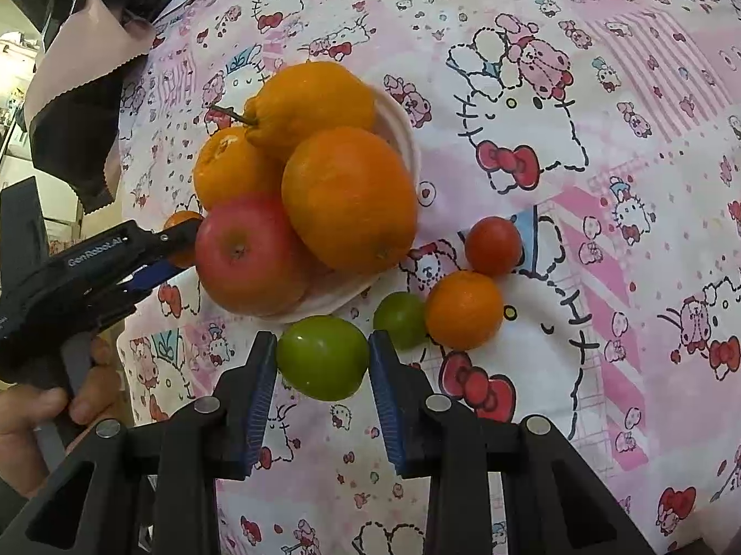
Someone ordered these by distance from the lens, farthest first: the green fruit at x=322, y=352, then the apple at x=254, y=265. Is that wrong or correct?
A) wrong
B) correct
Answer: A
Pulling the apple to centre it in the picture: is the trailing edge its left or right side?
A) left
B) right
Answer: A
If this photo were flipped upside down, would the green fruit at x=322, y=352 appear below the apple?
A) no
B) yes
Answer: A
